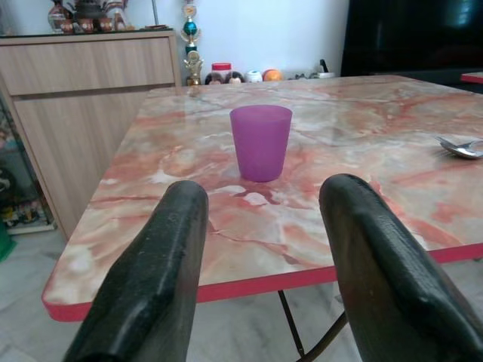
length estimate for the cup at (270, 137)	100 millimeters
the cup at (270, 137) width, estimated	63 millimeters
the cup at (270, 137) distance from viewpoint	348 millimeters
